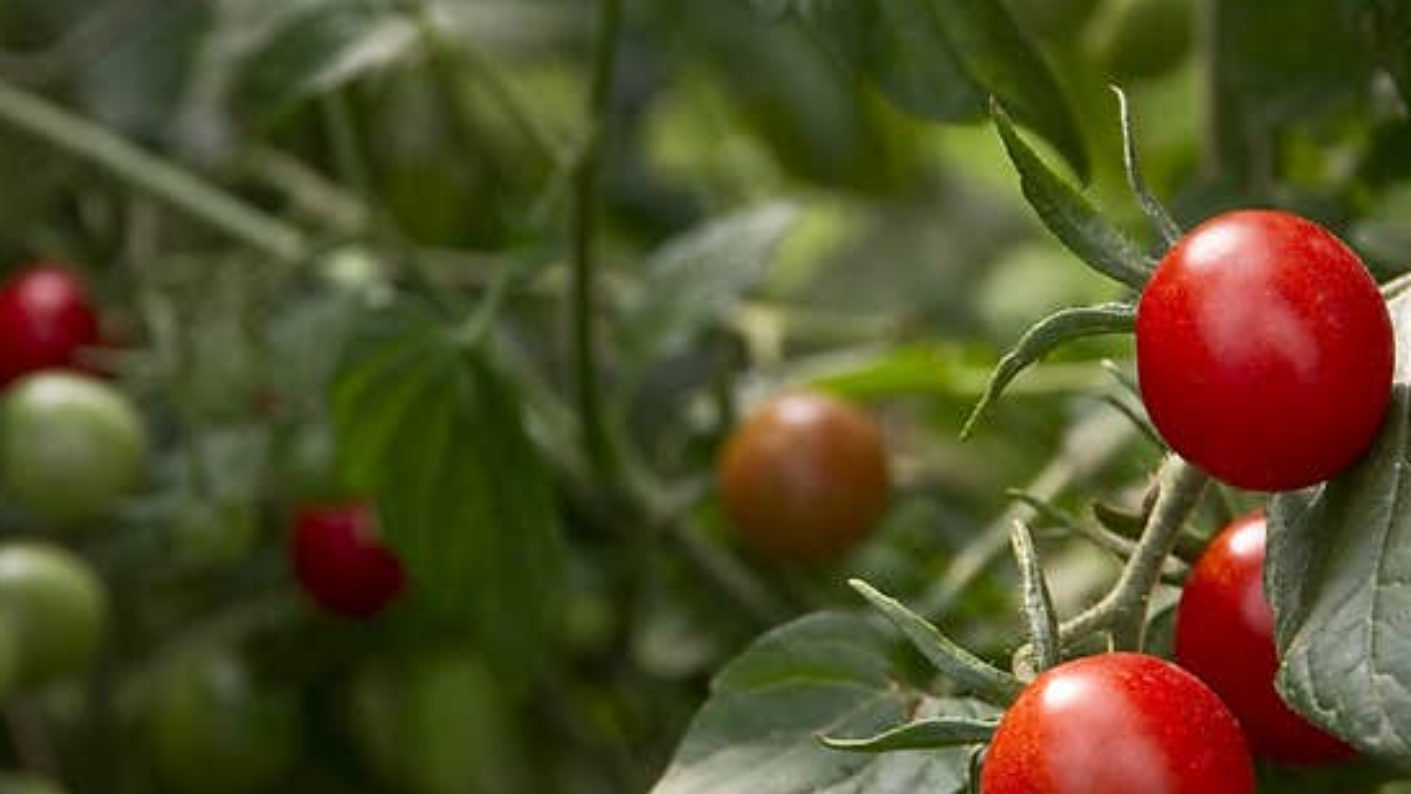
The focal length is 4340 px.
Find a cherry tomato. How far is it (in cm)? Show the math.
Location: (1264, 350)
Edges: (1218, 218), (1311, 482)
Apparent size = √((1311 - 1218)² + (482 - 218)²) = 280 px
Physical size ≈ 2.7 cm
Depth = focal length × physical size / apparent size = 4340 × 2.7 / 280 = 41.9 cm
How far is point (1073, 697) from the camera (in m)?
0.42
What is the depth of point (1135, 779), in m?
0.41
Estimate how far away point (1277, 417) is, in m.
0.41
